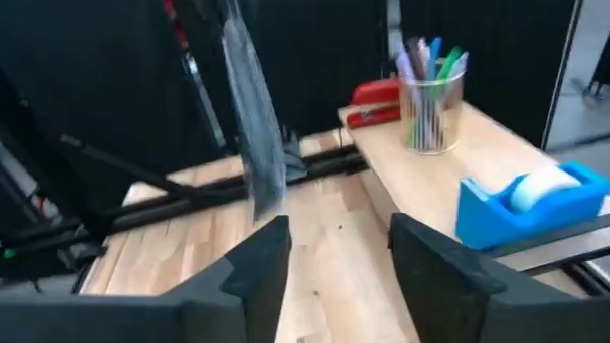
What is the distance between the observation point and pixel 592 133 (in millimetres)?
1967

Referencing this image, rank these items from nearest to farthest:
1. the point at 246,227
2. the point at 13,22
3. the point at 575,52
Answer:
1. the point at 246,227
2. the point at 13,22
3. the point at 575,52

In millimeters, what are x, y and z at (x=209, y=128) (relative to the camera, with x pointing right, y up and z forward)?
(-427, 190, 1453)

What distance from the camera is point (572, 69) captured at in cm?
254.2

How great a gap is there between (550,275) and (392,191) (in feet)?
0.79

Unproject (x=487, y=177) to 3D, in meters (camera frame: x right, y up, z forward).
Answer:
(0.214, -0.007, 0.378)

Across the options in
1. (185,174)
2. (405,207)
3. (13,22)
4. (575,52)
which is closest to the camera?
(405,207)

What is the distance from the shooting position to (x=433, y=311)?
0.252 feet

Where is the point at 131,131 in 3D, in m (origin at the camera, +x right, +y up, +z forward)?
(-0.747, 0.171, 1.403)

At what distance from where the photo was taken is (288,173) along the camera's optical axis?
2.294 ft

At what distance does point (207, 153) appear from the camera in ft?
4.95

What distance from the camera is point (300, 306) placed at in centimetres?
45.7

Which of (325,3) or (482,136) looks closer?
(482,136)

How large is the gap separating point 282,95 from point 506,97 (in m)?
1.13

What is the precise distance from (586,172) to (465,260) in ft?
0.98

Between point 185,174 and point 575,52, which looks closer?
point 185,174

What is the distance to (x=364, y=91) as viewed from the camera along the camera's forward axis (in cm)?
51.9

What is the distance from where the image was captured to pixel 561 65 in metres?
1.55

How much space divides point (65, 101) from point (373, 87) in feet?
4.37

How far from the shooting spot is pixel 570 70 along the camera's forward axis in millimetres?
2538

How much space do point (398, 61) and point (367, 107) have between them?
0.12 metres

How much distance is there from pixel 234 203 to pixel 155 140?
36.63 inches

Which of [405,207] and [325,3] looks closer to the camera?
[405,207]
